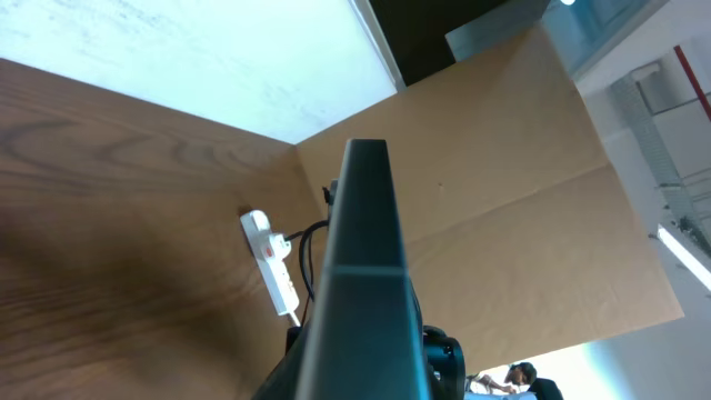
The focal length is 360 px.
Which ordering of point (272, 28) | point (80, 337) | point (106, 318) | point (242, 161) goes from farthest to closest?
point (242, 161), point (272, 28), point (106, 318), point (80, 337)

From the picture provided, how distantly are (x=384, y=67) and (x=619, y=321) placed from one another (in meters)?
0.85

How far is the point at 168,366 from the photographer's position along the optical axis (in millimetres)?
425

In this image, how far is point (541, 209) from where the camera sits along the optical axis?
3.087ft

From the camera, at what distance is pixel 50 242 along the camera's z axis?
1.174 feet

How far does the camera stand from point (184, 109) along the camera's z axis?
64.7cm

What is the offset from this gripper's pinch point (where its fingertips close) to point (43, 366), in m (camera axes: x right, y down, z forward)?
(-0.277, 0.112, 0.220)

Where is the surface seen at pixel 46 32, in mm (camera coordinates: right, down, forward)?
(-335, -180, 383)

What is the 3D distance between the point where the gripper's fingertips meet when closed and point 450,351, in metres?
0.22

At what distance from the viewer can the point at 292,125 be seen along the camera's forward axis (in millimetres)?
958

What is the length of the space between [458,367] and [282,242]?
458mm

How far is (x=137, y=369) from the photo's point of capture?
0.39 m

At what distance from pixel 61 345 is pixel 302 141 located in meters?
0.86

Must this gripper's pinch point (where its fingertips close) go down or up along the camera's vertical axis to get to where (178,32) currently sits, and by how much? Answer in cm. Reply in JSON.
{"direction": "up", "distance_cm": 25.2}

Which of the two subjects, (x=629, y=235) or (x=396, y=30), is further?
(x=629, y=235)

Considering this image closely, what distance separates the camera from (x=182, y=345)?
0.46 metres

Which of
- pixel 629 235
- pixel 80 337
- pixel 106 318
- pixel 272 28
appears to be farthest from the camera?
pixel 629 235

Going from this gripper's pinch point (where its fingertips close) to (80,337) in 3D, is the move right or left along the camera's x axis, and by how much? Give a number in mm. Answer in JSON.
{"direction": "left", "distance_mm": 272}

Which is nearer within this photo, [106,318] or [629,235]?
[106,318]

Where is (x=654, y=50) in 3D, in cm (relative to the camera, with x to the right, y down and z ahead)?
(191.9, -97.3, 231.7)

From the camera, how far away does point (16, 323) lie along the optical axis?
1.012 ft

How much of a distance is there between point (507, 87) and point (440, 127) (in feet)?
0.65

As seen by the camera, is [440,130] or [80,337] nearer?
[80,337]

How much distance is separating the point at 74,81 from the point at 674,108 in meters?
3.42

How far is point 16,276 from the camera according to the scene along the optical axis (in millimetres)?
322

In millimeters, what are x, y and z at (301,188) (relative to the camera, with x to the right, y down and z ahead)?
(-165, -35, 1042)

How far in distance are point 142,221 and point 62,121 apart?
5.78 inches
